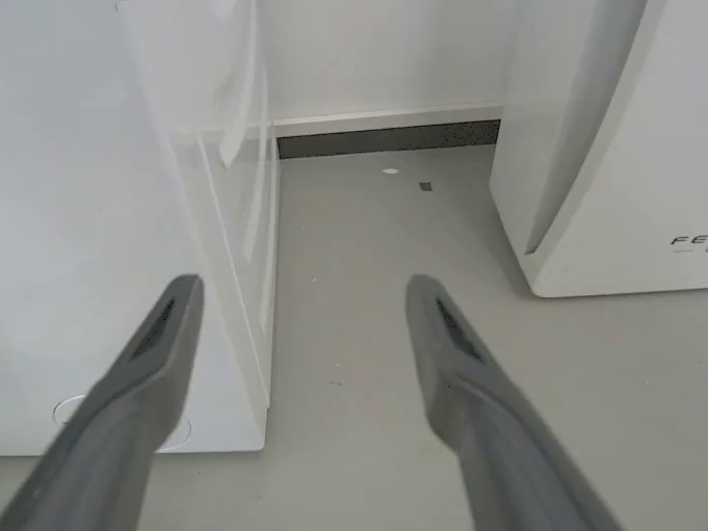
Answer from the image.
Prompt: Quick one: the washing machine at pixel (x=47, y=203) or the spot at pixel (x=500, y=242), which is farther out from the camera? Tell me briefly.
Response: Probably the spot at pixel (x=500, y=242).

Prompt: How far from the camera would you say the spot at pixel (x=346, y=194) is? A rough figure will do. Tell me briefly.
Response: That's 801 millimeters.

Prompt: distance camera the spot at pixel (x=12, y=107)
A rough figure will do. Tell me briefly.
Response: About 210 millimeters from the camera.

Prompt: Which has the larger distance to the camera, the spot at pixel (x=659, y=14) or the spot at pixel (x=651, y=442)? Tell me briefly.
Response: The spot at pixel (x=651, y=442) is the farther one.

